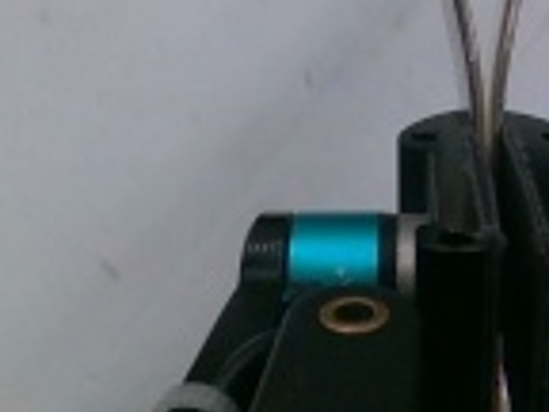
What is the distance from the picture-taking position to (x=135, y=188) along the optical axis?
7.79 inches

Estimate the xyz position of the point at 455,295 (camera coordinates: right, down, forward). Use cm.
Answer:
(1.8, 0.9, 7.9)

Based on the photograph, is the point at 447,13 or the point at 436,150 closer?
the point at 436,150

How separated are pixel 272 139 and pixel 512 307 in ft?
0.389

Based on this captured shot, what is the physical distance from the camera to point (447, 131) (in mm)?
112

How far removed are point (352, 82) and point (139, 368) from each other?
0.081 meters

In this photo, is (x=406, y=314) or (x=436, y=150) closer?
(x=406, y=314)

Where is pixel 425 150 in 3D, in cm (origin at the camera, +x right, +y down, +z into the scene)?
(2.0, -0.7, 10.8)

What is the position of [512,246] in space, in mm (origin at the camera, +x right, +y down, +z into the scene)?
(26, 4, 86)

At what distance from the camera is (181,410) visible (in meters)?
0.070

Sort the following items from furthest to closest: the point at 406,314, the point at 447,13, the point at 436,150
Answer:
the point at 447,13 → the point at 436,150 → the point at 406,314

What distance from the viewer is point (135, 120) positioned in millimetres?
203

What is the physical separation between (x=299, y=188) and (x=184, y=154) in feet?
0.093

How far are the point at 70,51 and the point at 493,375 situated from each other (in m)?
0.158

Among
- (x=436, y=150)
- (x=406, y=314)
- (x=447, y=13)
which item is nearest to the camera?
(x=406, y=314)

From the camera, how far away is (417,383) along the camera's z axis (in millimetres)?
65

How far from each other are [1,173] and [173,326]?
55 mm

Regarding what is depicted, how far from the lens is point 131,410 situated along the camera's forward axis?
182 millimetres

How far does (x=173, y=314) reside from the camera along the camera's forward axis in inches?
7.37

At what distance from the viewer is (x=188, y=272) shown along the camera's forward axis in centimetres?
19.0

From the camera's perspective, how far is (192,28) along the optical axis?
0.689 ft

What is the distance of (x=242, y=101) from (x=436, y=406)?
0.431ft
